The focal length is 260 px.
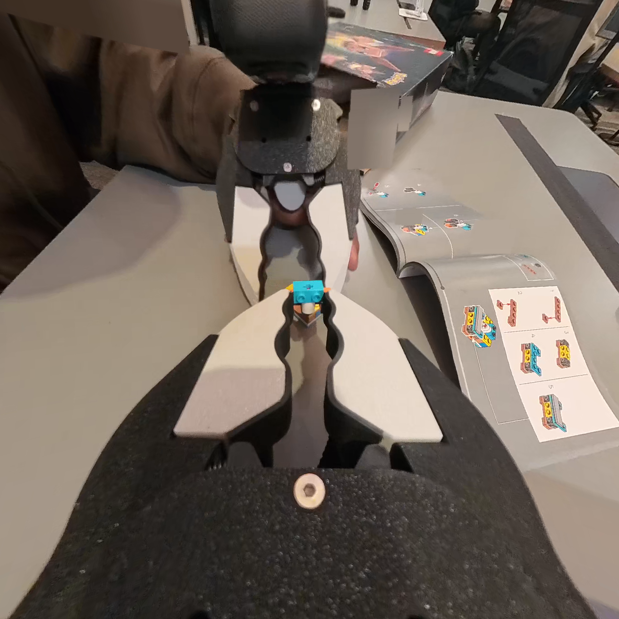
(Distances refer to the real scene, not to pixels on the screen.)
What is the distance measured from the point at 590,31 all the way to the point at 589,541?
7.696ft

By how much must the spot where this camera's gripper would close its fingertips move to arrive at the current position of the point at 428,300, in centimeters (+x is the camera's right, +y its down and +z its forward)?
(11.2, 0.0, 9.9)

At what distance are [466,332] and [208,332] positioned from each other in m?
0.20

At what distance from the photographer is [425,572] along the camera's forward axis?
4.1 centimetres

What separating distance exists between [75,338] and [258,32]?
0.22 m

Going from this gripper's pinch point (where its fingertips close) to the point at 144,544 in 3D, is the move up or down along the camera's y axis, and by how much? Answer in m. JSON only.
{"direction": "down", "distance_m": 0.047}

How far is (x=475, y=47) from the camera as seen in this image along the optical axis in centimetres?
305.1

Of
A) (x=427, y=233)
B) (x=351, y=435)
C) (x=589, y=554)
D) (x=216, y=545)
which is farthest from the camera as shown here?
(x=427, y=233)

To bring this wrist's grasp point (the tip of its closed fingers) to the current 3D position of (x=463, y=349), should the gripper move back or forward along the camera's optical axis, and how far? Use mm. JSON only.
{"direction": "forward", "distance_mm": 49}

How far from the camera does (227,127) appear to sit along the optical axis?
24.2 centimetres

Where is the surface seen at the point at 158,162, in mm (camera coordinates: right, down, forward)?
(-170, -165, 292)

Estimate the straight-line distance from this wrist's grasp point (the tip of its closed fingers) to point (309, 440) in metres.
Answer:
0.10

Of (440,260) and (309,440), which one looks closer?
(309,440)

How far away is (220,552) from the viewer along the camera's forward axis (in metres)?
0.04

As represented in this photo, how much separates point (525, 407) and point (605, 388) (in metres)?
0.08

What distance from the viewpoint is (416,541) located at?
0.04 metres

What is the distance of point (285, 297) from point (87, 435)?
15.6cm

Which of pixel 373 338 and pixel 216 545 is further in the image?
pixel 373 338

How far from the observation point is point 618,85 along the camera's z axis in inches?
128.05

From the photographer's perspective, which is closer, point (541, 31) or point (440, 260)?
point (440, 260)

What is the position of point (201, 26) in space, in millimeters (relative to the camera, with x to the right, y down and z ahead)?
(-517, -1347, 1238)

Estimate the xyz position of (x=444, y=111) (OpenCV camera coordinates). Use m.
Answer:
(0.262, -0.387, 0.506)

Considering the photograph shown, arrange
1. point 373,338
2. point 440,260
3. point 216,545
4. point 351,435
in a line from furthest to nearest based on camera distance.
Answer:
point 440,260, point 373,338, point 351,435, point 216,545

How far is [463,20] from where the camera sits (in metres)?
2.79

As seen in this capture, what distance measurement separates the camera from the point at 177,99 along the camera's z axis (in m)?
0.25

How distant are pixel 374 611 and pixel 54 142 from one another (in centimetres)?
39.0

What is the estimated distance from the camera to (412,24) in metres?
1.41
